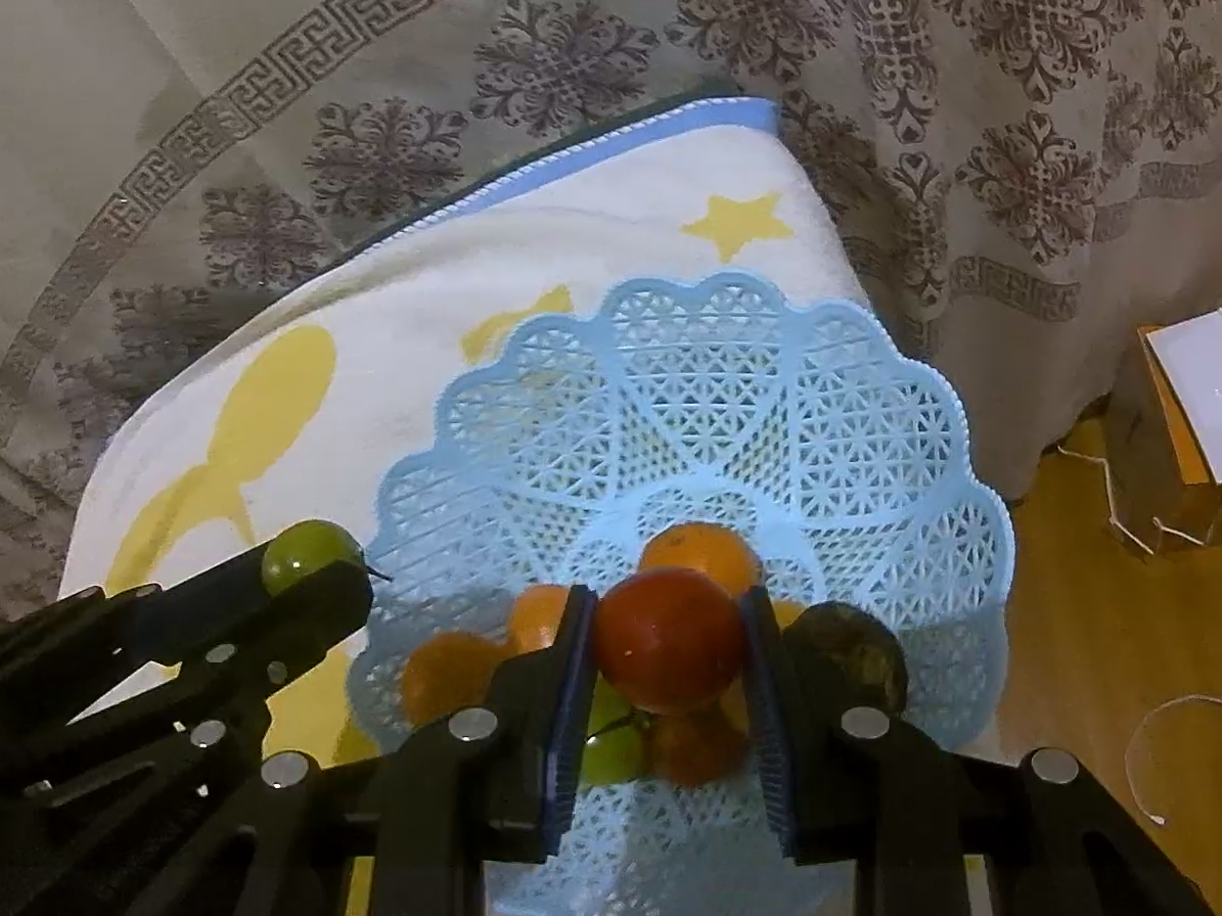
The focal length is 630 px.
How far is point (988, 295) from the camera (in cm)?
51.6
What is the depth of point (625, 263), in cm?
30.0
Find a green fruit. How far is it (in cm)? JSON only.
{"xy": [314, 543], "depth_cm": 14.3}
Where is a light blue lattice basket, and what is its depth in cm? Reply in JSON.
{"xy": [734, 409], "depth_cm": 23.2}
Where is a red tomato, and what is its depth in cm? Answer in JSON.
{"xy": [667, 635], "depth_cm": 10.4}
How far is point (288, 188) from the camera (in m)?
0.423
